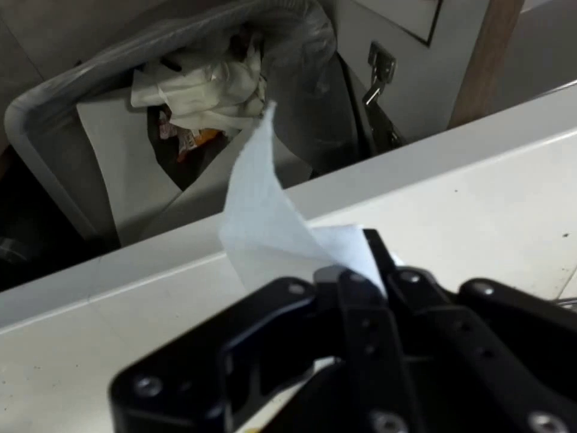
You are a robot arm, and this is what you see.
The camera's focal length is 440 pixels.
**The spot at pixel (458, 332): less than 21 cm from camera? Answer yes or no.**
Yes.

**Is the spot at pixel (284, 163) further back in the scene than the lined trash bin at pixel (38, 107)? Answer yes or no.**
Yes.

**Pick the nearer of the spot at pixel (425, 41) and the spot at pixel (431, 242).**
The spot at pixel (431, 242).

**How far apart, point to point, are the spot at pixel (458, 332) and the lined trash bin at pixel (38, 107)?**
About 55.3 cm.

